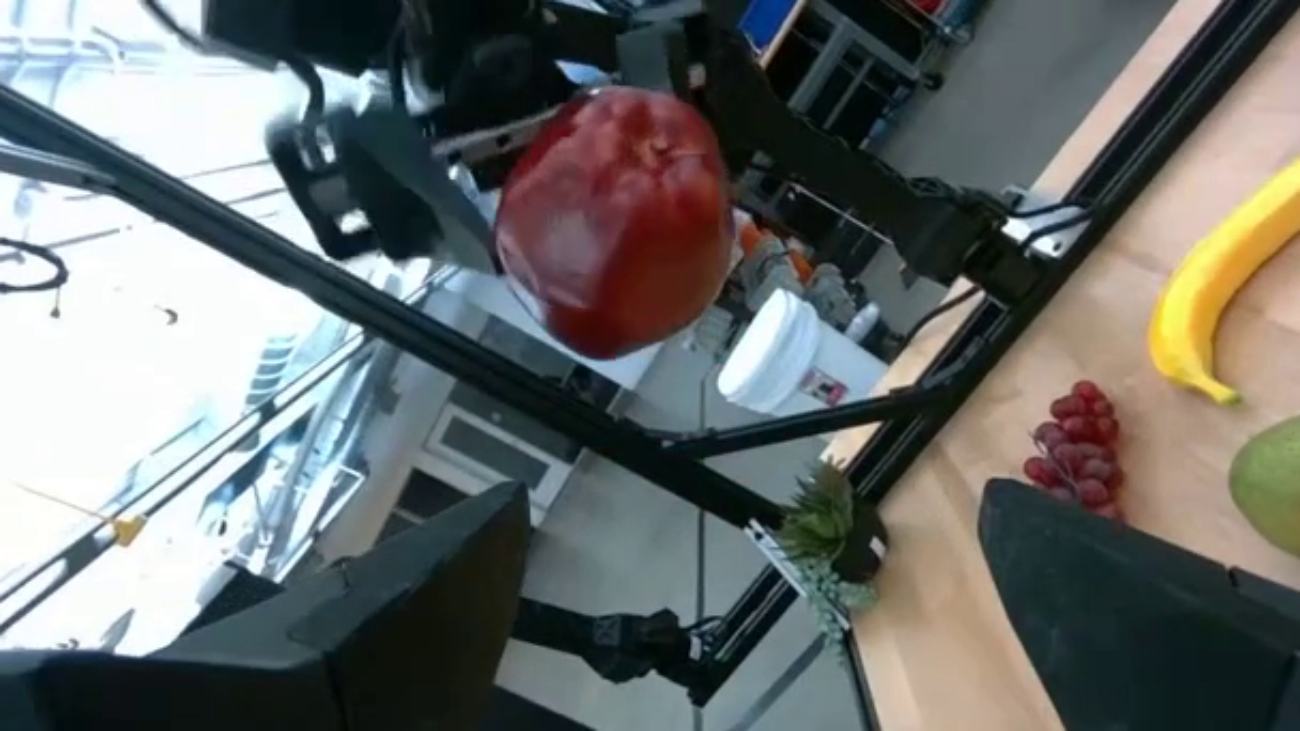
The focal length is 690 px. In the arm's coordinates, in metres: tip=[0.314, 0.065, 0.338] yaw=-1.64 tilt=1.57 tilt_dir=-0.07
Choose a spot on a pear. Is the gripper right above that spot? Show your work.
Pear: at (1298, 469)
Spot straight below the gripper: below the image
Offset right in the image ≈ 0.058 m
Offset up in the image ≈ 0.188 m
Image right, in the arm's axes = (cos(yaw), sin(yaw)) = (cos(-1.64), sin(-1.64)) = (-0.069, -0.998)
Image up, in the arm's axes = (-sin(yaw), cos(yaw)) = (0.998, -0.069)
Move = offset right × image right + offset up × image up = 0.058 × (-0.069, -0.998) + 0.188 × (0.998, -0.069) = (0.184, -0.071) m
New position = tip + move = (0.314, 0.065) + (0.184, -0.071) = (0.498, -0.006) m
Length of the move = √(0.184² + (-0.071)²) = 0.197 m
Lined up (within 0.02 m)? 0.197 ≥ 0.02, so no
